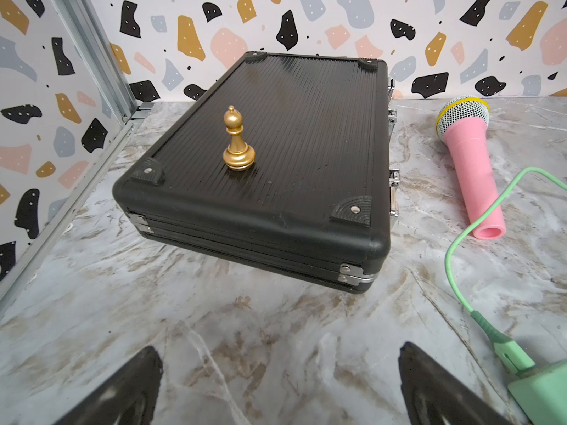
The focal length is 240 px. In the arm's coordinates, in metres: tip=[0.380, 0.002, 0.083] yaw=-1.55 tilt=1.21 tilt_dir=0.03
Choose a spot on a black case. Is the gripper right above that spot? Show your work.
Black case: pixel (310, 128)
Spot straight below the gripper: (282, 391)
Error right in the image ≈ 0.030 m
Error up in the image ≈ 0.181 m
Image right, in the arm's axes = (cos(yaw), sin(yaw)) = (cos(-1.55), sin(-1.55)) = (0.021, -1.000)
Image up, in the arm's axes = (-sin(yaw), cos(yaw)) = (1.000, 0.021)
Move = error right × image right + error up × image up = 0.030 × (0.021, -1.000) + 0.181 × (1.000, 0.021) = (0.182, -0.026) m
Target = tip + move = (0.380, 0.002) + (0.182, -0.026) = (0.562, -0.024) m
Length of the move = √(0.182² + (-0.026)²) = 0.184 m
Lined up (within 0.02 m)? 0.184 ≥ 0.02, so no
